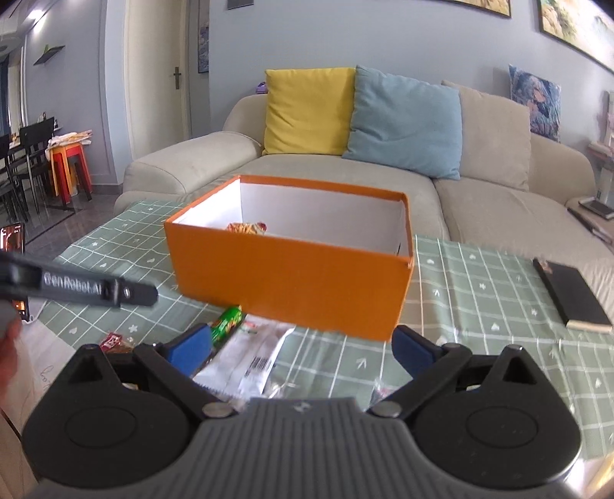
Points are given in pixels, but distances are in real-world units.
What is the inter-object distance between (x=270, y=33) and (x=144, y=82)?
4.812 feet

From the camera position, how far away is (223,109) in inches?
59.01

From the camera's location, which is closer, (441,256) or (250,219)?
(441,256)

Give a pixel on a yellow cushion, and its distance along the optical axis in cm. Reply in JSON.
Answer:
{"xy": [307, 109], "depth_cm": 107.1}

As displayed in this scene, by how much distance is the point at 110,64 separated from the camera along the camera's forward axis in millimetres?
1477

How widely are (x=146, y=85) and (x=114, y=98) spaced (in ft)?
1.320

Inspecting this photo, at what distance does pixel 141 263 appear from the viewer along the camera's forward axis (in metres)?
0.458

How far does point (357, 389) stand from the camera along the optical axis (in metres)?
0.270

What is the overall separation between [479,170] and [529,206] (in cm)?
27.7

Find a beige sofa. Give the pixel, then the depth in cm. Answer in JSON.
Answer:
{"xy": [499, 207], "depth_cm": 70.0}

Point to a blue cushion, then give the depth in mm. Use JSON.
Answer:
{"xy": [407, 121], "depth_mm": 920}

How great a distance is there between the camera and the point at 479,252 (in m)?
0.510

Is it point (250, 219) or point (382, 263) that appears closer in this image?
point (382, 263)

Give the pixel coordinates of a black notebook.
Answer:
(572, 299)

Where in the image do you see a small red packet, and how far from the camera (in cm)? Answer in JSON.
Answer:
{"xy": [113, 342], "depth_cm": 29.6}

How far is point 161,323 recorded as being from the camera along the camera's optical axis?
0.340 m

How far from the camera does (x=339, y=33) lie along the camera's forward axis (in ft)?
3.657

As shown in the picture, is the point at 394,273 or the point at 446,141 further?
the point at 446,141

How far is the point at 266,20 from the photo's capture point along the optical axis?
1155 millimetres

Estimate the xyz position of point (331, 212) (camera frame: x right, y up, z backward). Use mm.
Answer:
(48, 80, -486)

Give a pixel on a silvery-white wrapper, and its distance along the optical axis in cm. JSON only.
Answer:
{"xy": [251, 355], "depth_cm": 27.2}

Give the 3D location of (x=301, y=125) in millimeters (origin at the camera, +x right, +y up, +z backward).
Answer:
(-7, 549, -1095)

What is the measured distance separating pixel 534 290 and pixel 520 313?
9.7 centimetres
